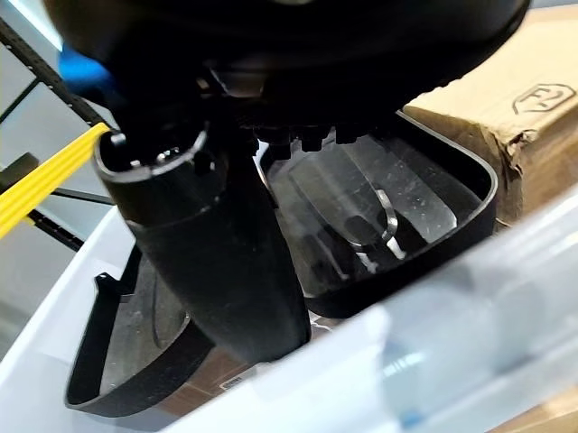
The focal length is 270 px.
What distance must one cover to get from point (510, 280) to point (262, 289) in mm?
98

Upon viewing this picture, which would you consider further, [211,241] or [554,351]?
[554,351]

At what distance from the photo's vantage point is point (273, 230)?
0.079 metres

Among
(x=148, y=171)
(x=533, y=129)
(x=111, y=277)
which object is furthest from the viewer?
(x=111, y=277)

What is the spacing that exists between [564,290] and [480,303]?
27 millimetres

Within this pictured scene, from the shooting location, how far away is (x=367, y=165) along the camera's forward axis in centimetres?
26.8

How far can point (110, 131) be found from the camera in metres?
0.060

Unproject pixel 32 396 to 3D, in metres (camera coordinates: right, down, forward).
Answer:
(-0.195, 0.132, 0.204)

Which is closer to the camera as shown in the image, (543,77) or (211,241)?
(211,241)

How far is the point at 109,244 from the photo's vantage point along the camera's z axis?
35.1 cm

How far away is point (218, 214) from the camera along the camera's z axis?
0.200 feet

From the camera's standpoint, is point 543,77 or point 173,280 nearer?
point 173,280

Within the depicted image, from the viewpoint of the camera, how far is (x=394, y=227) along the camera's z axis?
20.4 centimetres

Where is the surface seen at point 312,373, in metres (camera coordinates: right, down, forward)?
(0.010, 0.058, 0.107)

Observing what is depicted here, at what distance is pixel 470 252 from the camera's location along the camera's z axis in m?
0.124

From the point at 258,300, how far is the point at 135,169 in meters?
0.049

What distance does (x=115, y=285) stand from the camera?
0.308 metres

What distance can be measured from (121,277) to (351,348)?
0.305 m

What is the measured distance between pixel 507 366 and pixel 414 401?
4.4cm

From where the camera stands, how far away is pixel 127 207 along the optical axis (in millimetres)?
58

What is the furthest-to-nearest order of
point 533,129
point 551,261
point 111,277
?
1. point 111,277
2. point 533,129
3. point 551,261

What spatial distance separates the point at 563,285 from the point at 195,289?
0.127 metres

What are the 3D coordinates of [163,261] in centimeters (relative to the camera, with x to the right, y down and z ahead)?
(-3.1, 0.9, 6.7)
